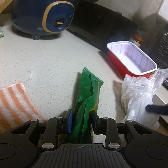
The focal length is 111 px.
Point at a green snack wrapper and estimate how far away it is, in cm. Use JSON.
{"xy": [88, 98], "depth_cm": 16.2}
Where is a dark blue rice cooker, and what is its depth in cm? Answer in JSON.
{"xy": [44, 11], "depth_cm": 23.6}
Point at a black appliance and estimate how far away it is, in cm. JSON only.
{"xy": [104, 26], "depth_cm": 37.2}
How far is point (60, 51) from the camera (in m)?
0.310
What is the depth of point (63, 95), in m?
0.199
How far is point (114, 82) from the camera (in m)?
0.293
